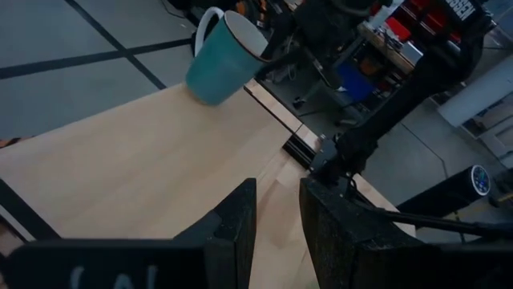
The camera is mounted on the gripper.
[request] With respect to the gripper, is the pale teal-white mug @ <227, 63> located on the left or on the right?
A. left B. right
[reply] A. left
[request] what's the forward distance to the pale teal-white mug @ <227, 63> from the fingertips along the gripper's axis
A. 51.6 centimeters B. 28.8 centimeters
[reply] B. 28.8 centimeters
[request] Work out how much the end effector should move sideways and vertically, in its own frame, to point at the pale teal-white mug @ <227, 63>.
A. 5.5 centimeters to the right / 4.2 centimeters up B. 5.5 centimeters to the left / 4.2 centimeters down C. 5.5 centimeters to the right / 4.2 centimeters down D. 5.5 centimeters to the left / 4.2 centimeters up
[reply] D. 5.5 centimeters to the left / 4.2 centimeters up
